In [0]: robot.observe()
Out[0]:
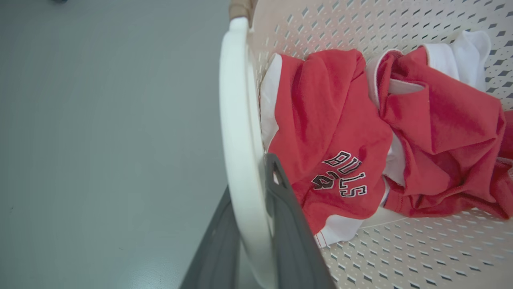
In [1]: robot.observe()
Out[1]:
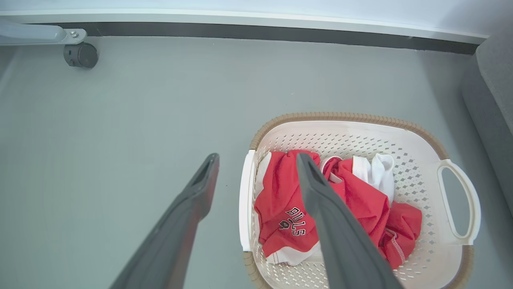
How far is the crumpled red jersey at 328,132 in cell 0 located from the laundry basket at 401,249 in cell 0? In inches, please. About 5.4 inches.
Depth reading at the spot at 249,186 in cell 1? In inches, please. Roughly 9.3 inches.
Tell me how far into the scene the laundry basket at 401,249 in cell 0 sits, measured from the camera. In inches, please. About 6.9 inches from the camera.
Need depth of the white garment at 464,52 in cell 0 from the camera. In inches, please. Depth: 6.4 inches.
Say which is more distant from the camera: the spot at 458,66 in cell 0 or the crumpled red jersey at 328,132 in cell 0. The spot at 458,66 in cell 0 sits farther back.
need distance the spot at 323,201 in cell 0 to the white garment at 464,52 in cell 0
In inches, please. Close to 7.3 inches.
